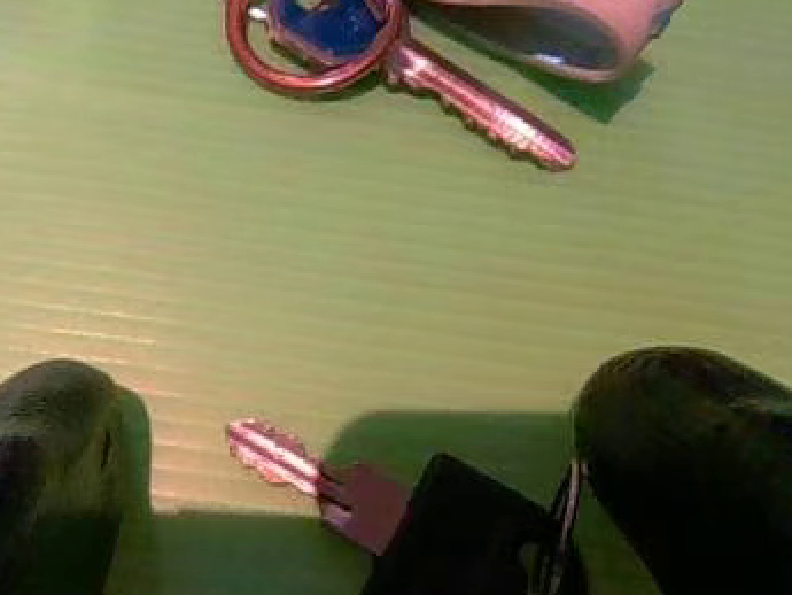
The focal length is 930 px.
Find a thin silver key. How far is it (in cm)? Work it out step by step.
Pixel: (356, 497)
Opposite edges: (237, 420), (397, 527)
Size in pixels = √((397 − 237)² + (527 − 420)²) = 192 px
Real size ≈ 2.2 cm
Depth = focal length × real size / size in pixels = 930 × 2.2 / 192 = 10.7 cm
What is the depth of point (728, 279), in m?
0.124
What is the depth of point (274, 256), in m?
0.119
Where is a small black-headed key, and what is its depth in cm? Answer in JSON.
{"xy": [448, 541], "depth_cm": 10.2}
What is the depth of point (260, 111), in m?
0.128
